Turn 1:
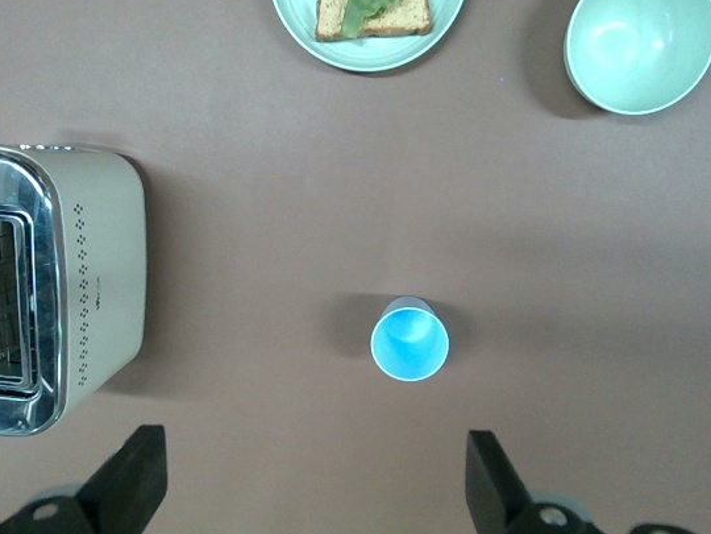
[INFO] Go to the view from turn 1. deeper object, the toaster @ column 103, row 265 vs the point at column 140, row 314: the point at column 140, row 314
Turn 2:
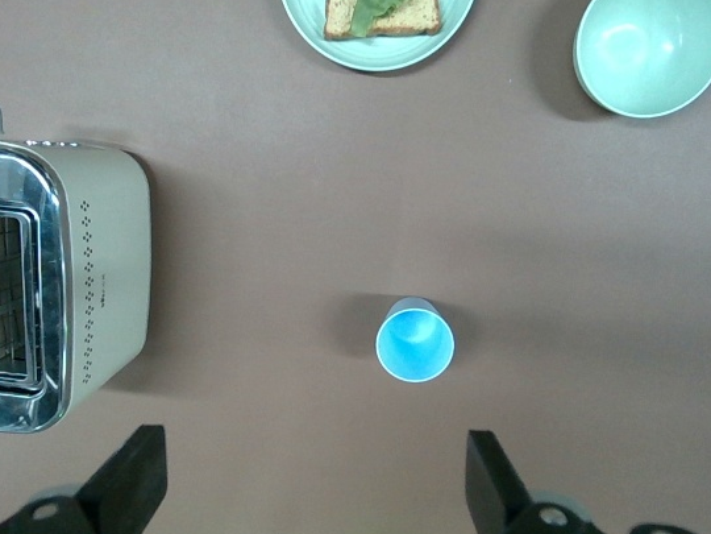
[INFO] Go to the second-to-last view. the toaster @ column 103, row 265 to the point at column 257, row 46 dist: 273 mm
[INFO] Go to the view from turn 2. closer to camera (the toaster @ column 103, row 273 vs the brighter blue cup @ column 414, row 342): the toaster
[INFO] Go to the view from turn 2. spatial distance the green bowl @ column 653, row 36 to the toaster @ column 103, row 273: 576 mm
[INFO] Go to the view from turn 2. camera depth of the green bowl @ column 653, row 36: 501 mm
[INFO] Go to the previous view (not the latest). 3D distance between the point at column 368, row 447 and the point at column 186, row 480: 237 mm
